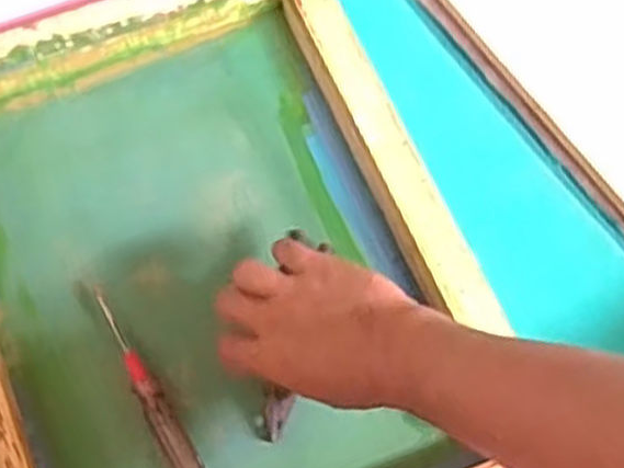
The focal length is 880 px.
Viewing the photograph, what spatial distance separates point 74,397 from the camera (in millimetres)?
604

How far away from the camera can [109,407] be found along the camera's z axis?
1.974 feet

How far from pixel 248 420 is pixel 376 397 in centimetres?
13.7

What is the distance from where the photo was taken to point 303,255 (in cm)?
57.2

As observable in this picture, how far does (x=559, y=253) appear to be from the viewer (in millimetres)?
685

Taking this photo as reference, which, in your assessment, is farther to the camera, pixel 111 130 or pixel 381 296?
pixel 111 130

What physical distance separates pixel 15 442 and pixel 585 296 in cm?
42.3

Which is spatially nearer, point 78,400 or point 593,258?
point 78,400

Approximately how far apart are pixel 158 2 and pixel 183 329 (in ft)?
0.85

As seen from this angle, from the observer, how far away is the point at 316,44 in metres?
0.70

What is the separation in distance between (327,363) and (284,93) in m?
0.27

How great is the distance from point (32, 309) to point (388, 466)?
10.98 inches

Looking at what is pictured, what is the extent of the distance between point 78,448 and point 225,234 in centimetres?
19.3

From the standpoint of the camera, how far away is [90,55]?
0.69m

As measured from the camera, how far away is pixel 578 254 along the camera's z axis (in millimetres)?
684

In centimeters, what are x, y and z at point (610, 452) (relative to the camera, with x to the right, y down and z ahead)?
(12.4, 9.2, 37.9)

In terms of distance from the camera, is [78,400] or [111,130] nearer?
[78,400]

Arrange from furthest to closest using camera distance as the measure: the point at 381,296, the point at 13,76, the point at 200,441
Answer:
1. the point at 13,76
2. the point at 200,441
3. the point at 381,296

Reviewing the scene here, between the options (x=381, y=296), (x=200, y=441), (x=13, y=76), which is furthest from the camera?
(x=13, y=76)

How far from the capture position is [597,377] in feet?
1.31

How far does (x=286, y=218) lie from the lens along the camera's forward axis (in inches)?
26.45

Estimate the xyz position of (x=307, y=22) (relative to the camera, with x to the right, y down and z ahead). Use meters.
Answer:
(-0.006, -0.164, 0.708)

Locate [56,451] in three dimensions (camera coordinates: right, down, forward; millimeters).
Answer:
(-178, 151, 587)
